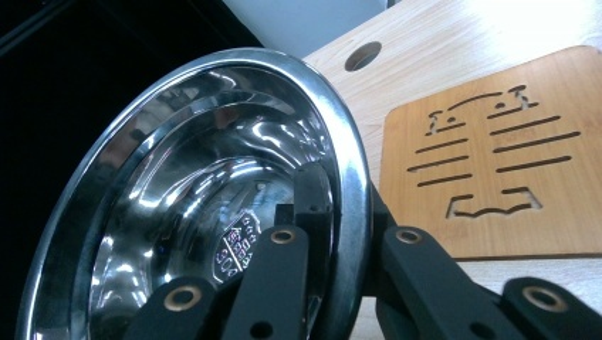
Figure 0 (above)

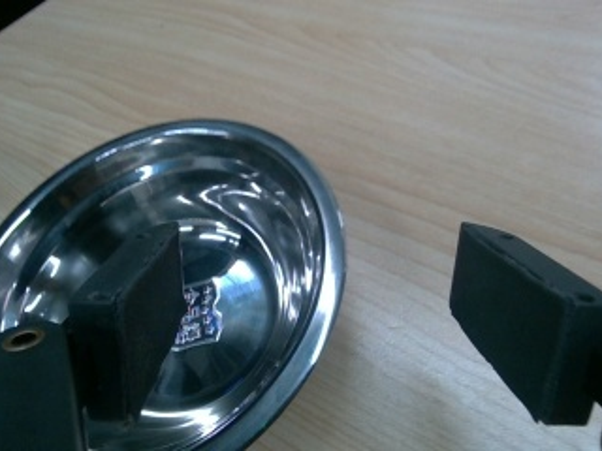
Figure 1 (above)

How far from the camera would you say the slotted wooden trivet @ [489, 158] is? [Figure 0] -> about 19.0 cm
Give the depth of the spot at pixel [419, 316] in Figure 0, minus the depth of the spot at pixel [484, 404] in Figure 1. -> -8.0 cm
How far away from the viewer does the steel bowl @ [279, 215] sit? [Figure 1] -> about 16.0 cm
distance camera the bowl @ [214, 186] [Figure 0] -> about 19.0 cm
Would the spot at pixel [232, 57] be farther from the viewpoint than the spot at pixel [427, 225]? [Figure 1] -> yes
